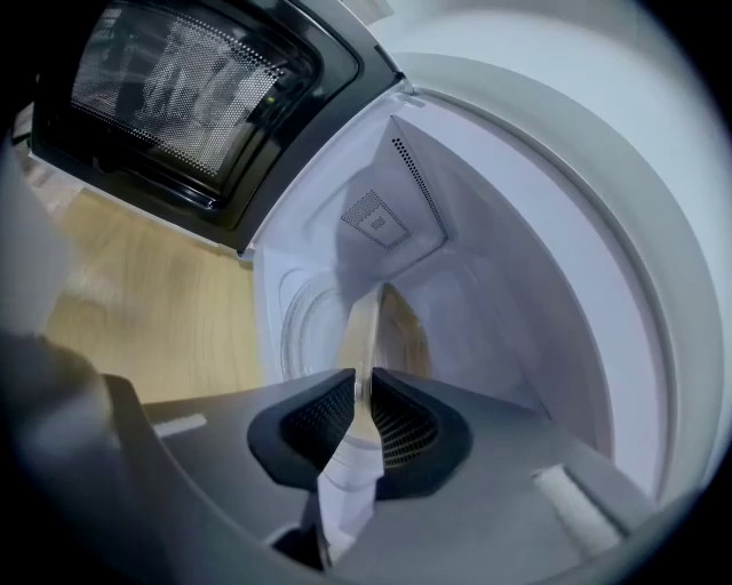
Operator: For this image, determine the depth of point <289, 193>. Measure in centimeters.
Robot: 13.7cm.
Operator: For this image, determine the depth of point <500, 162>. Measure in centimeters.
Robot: 5.2cm.
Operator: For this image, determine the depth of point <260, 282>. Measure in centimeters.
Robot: 16.6cm.
